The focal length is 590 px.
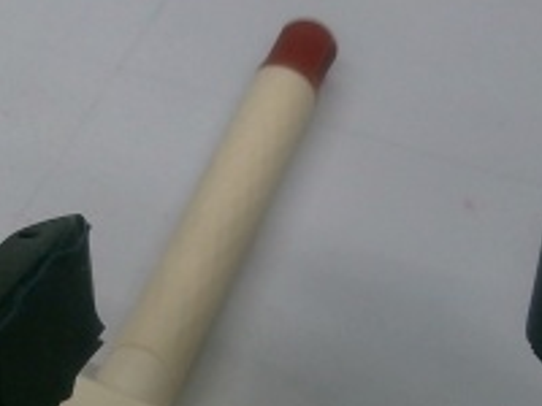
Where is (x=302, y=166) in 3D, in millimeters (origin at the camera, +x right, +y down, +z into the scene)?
(11, -12, 202)

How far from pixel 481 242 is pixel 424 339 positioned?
4.1 centimetres

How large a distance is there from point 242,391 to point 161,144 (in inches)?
3.54

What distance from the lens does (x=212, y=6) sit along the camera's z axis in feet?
0.809

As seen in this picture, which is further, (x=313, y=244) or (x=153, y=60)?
(x=153, y=60)

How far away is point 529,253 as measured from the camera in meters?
0.188

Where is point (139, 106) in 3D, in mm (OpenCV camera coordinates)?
(-47, -34, 213)

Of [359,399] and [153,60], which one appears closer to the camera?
[359,399]

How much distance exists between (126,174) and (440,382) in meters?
0.117

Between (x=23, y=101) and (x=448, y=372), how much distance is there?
169 mm

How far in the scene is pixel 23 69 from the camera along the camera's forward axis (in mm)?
220

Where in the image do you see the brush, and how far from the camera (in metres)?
(234, 258), 0.173 metres

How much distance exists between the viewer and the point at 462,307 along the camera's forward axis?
0.176 meters

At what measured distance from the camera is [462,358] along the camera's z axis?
16.7 centimetres

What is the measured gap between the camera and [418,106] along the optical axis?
0.725 feet

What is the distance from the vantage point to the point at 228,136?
7.58 inches

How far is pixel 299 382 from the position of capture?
16.0cm

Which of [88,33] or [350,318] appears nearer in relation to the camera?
[350,318]
